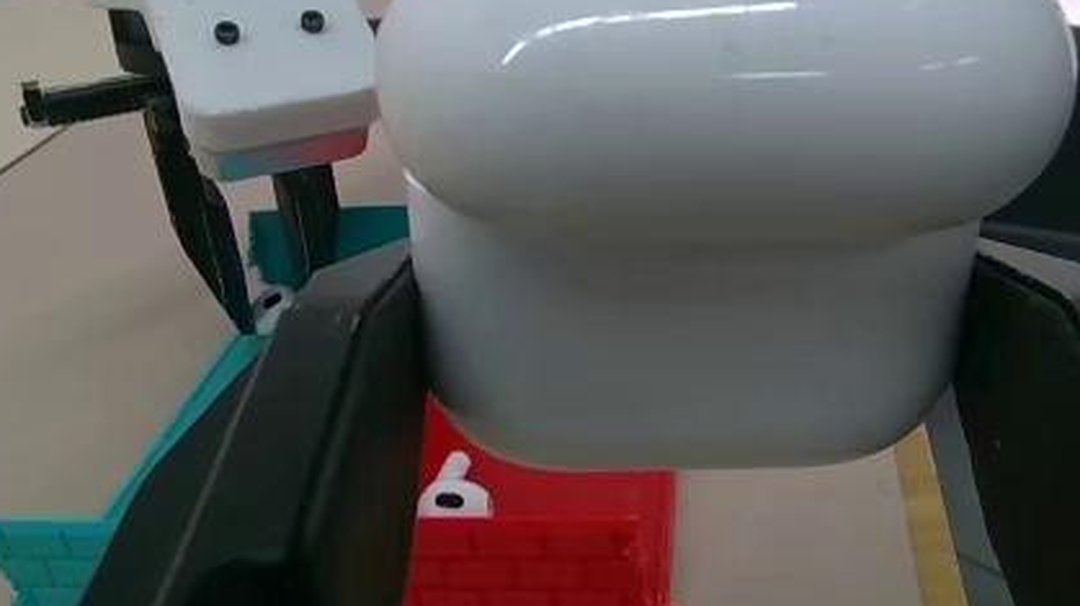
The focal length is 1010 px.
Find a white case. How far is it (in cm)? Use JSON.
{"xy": [723, 202], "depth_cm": 7.6}
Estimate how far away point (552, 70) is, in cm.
7.3
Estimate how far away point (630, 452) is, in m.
0.094
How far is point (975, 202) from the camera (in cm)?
7.8
